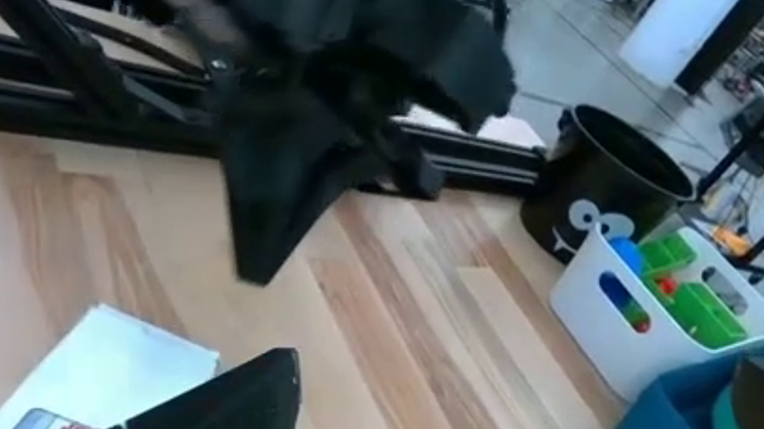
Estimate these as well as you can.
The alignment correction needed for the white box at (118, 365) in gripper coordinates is 16.0 centimetres to the left and 7.5 centimetres down.
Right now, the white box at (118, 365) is 22.5 centimetres from the gripper tips.
